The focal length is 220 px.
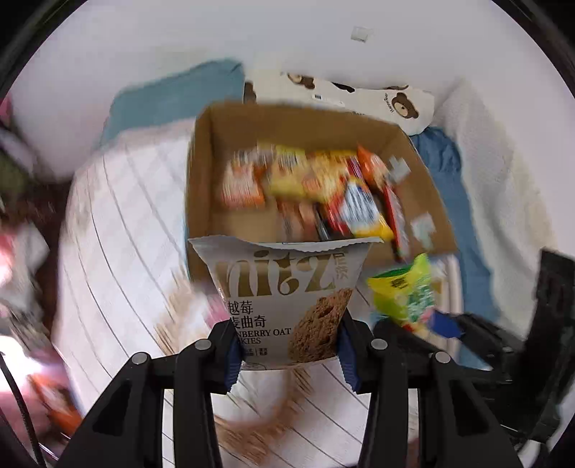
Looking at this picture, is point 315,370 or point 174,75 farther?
point 174,75

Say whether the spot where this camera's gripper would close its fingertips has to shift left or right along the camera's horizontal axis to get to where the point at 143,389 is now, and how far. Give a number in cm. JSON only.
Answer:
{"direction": "left", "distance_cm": 4.7}

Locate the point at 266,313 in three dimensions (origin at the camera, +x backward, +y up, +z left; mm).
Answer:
(-85, -29, 9)

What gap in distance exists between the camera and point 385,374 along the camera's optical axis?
56 mm

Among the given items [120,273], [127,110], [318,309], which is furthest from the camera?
[127,110]

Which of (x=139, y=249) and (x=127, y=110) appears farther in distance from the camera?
(x=127, y=110)

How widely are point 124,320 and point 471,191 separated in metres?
1.355

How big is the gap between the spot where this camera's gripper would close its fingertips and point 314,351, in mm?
40

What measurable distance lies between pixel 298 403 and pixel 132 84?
138.0 centimetres

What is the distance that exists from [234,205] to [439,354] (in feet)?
0.956

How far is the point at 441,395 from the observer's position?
44mm

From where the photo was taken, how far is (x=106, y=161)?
30.8 cm

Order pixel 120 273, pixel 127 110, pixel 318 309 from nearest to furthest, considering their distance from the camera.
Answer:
pixel 318 309 → pixel 120 273 → pixel 127 110

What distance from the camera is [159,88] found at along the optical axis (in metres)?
0.714

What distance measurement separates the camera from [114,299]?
0.800 ft

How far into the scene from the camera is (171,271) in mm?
275

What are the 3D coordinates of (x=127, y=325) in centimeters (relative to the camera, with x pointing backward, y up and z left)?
(-24.0, -12.2, 23.4)

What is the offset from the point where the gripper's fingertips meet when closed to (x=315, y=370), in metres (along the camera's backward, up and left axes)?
(-0.147, -0.150, -0.037)

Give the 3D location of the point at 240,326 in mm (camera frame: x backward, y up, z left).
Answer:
(-87, -36, 21)

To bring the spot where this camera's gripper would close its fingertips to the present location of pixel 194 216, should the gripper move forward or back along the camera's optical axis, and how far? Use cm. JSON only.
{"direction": "forward", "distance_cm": 9.0}

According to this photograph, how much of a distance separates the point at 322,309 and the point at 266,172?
268mm

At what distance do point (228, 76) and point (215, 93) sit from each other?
0.110 m

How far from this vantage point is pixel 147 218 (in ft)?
0.942

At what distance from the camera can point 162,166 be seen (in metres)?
0.315

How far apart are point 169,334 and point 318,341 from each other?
10.00 inches

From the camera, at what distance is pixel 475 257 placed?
2.117 feet

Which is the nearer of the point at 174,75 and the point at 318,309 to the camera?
the point at 318,309
